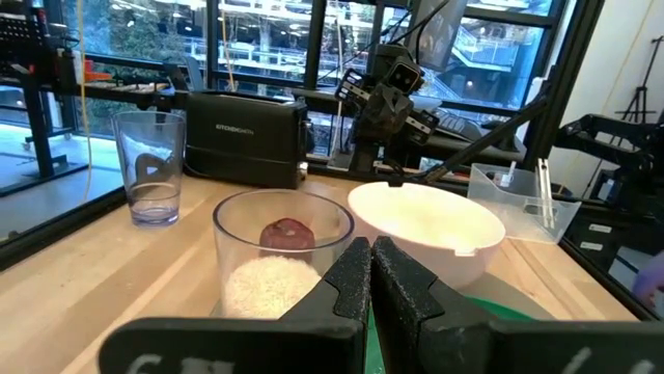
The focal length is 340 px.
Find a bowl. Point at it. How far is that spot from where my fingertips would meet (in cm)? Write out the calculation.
Where the fingertips would meet: pixel (366, 249), depth: about 11.0 cm
Bowl: pixel (446, 230), depth: about 45.9 cm
Ahead = object depth - fingertip depth = 45.9 - 11.0 = 34.9 cm
Right of the fingertips: about 14.2 cm
Down from the fingertips: about 3.5 cm
Total distance = sqrt(ahead^2 + right^2 + down^2) = sqrt(34.9^2 + 14.2^2 + 3.5^2) = 37.8 cm
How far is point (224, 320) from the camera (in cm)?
3.7
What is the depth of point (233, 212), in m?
0.22
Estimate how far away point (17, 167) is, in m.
2.70
